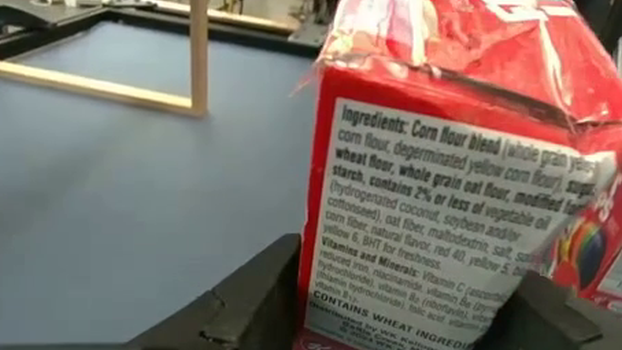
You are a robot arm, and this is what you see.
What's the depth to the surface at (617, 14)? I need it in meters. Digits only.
0.549
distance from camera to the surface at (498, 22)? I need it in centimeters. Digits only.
6.2
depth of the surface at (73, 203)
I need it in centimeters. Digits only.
31.9
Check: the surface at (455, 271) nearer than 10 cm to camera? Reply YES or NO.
YES
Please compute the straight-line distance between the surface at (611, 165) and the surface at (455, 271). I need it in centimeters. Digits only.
2.6
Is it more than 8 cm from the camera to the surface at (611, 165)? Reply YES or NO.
NO
